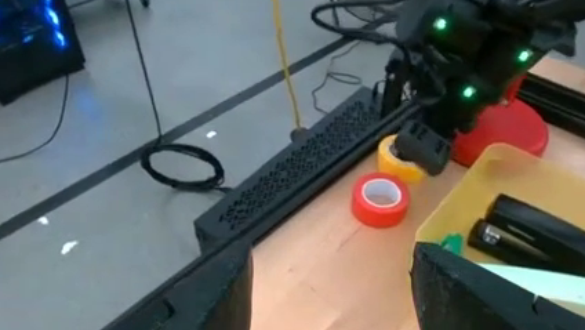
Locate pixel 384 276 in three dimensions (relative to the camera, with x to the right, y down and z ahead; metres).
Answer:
(0.089, 0.109, 0.433)

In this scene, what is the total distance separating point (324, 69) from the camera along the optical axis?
235.0 centimetres

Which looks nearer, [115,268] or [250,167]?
[115,268]

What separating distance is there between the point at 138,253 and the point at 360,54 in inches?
63.39

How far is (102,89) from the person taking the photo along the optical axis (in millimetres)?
2178

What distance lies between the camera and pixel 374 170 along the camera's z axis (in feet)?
1.780

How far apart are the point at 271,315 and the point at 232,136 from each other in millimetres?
1569

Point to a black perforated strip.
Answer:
(298,173)

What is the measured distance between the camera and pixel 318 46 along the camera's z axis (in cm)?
253.3

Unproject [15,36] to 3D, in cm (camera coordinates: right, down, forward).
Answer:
(-128.2, -59.4, 205.6)

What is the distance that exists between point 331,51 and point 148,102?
1.033 metres

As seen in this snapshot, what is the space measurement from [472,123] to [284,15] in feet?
8.253

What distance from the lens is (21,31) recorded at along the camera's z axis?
2069mm

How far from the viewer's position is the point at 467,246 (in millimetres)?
457

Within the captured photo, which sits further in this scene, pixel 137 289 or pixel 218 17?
pixel 218 17

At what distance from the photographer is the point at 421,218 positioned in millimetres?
489

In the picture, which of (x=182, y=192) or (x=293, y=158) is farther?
(x=182, y=192)

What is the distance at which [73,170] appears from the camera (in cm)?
175.6
